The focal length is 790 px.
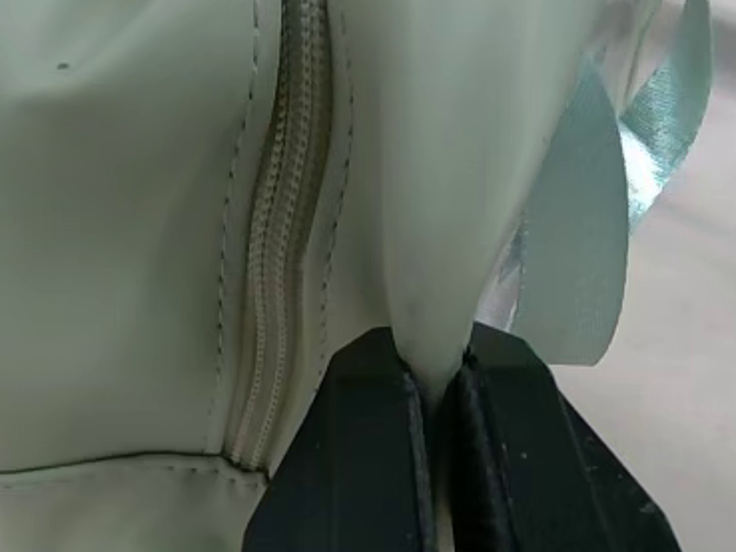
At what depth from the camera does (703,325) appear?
0.261m

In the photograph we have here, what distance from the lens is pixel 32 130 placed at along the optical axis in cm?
9.8

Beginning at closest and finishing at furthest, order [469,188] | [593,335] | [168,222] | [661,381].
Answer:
[469,188], [168,222], [593,335], [661,381]

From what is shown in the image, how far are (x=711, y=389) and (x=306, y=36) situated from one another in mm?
196

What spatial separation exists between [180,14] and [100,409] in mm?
58

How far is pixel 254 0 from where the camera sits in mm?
93

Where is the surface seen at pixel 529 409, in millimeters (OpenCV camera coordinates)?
(15, 12, 71)

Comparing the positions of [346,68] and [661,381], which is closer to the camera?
[346,68]

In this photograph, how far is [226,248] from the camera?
0.107 metres

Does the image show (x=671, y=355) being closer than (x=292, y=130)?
No

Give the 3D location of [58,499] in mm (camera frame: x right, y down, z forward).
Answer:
(-50, 36, 125)

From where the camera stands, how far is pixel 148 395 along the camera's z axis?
115 millimetres

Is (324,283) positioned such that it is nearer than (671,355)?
Yes

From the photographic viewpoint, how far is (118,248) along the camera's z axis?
0.106 m

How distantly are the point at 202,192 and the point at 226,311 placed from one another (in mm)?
18

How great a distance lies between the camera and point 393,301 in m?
0.087

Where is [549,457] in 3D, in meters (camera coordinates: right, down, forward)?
(0.016, 0.016, 0.067)

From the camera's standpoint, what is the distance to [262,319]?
0.111 meters

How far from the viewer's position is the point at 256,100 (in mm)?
97

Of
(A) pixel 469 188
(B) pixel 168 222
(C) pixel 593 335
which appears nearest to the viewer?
(A) pixel 469 188

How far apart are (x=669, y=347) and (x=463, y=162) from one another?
19.4cm

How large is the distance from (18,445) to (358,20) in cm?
8.1

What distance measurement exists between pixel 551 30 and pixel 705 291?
21.4 cm
